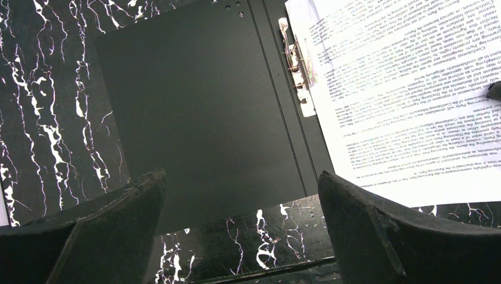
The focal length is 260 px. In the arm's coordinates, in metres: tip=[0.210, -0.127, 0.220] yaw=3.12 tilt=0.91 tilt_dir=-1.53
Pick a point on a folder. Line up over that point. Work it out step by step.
Folder: at (195, 100)
Where the gripper would land: (256, 161)
Gap right in the image: about -0.086 m
Gap up in the image: about 0.085 m
Image right, in the arm's axes = (cos(yaw), sin(yaw)) = (cos(3.12), sin(3.12)) = (-1.000, 0.022)
Image up, in the arm's axes = (-sin(yaw), cos(yaw)) = (-0.022, -1.000)
Move = gap right * image right + gap up * image up = -0.086 * (-1.000, 0.022) + 0.085 * (-0.022, -1.000) = (0.084, -0.087) m
Goal = tip + move = (0.210, -0.127) + (0.084, -0.087) = (0.294, -0.214) m
Distance to move = sqrt(0.084^2 + (-0.087)^2) = 0.121 m
Lined up before moving (within 0.02 m)? 0.121 >= 0.02, so no
